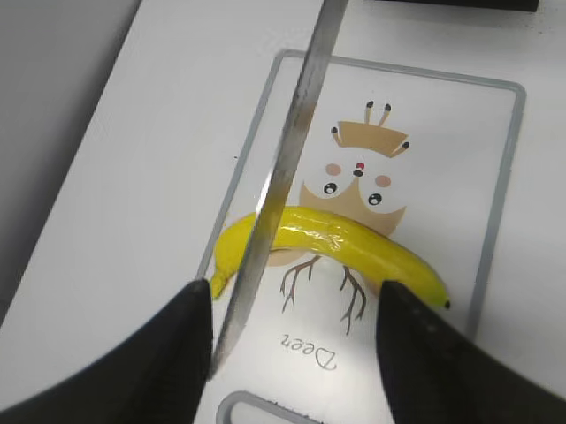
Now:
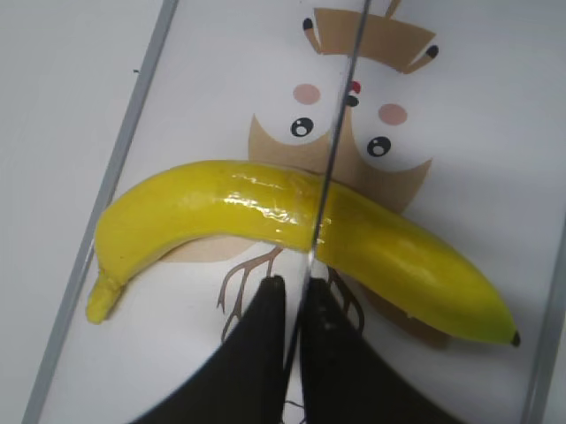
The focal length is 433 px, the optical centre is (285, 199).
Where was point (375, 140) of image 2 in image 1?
[372, 196]
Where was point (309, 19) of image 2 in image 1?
[335, 128]
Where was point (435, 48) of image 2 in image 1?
[407, 143]
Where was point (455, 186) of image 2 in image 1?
[419, 222]
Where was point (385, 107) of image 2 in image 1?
[378, 177]
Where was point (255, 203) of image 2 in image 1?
[302, 229]
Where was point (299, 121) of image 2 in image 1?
[328, 185]
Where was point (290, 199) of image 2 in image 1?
[322, 226]
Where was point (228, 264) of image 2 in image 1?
[286, 267]
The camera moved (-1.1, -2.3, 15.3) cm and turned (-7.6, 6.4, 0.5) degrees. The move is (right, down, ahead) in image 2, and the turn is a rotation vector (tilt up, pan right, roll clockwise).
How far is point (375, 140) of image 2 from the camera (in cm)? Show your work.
Match in image 1: (372, 196)
Lens distortion: small
With the camera's turn undone = (372, 196) rotated by (7.6, -6.4, -0.5) degrees = (323, 138)
Disparity in x = 323 - 375 = -52 px
Pixels from centre = 323 - 285 = 38 px
Depth = (focal length · move right - pixels from centre · move ahead) / disparity = (433 · (-1.1) - 38 · 15.3) / (-52) = (-476.3 - 581.4) / (-52) = -1057.7 / (-52) = 20.3 cm
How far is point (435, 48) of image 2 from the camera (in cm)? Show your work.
Match in image 1: (407, 143)
Lens distortion: small
With the camera's turn undone = (407, 143) rotated by (7.6, -6.4, -0.5) degrees = (358, 84)
Disparity in x = 358 - 435 = -77 px
Pixels from centre = 358 - 285 = 73 px
Depth = (focal length · move right - pixels from centre · move ahead) / disparity = (433 · (-1.1) - 73 · 15.3) / (-77) = (-476.3 - 1116.9) / (-77) = -1593.2 / (-77) = 20.7 cm
